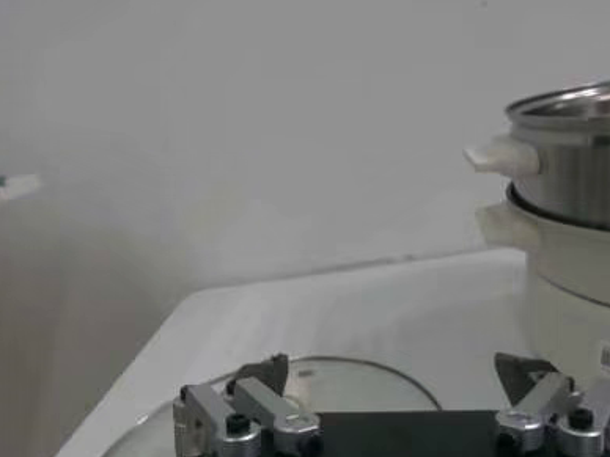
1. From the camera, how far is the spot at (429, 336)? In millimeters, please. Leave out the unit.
513
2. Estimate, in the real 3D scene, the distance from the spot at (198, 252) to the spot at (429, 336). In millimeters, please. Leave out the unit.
374
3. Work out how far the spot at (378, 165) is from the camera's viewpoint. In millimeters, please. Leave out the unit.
690
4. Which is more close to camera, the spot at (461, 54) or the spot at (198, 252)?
spot at (461, 54)
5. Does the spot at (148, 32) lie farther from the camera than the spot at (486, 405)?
Yes
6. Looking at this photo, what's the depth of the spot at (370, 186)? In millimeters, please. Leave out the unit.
699
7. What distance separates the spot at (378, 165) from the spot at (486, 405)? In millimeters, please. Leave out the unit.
375
